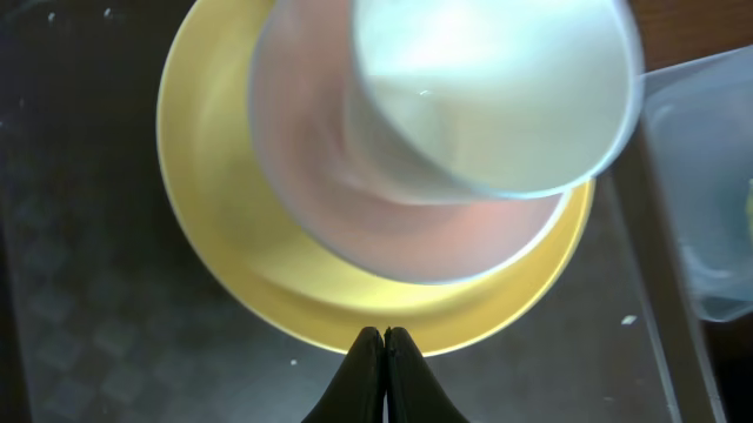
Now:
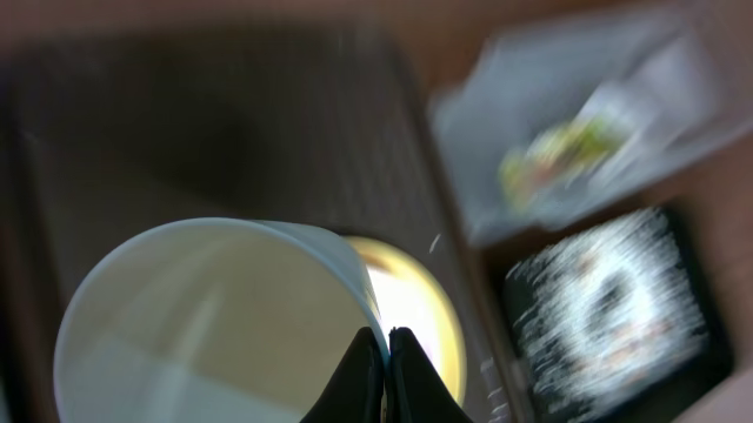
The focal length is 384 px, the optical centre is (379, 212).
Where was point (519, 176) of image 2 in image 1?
out of view
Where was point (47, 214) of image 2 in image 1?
[15, 257]
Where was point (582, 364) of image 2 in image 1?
out of view
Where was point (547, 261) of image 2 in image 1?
out of view
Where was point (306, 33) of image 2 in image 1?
out of view
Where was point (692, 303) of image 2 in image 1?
out of view
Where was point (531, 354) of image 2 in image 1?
out of view
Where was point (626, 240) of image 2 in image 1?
out of view
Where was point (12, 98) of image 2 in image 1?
out of view
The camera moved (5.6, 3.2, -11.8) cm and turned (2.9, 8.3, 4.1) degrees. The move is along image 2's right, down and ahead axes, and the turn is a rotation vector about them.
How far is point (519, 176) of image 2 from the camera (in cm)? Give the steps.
Same point in image 1: out of view, so can't triangulate
Estimated depth ~ 35.5 cm
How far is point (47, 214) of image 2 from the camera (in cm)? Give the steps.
Same point in image 1: (15, 257)
Lens distortion: small
Without the rotation = (15, 257) rotated by (-2.9, -8.3, -4.1) degrees = (-107, 319)
Parallax in x = -107 - 47 = -154 px
Pixels from centre = -107 - 379 = -486 px
Depth = (focal length * move right - pixels from centre * move ahead) / parallax = (384 * 5.6 - (-486) * (-11.8)) / (-154) = (2150.4 - 5734.8) / (-154) = -3584.4 / (-154) = 23.3 cm
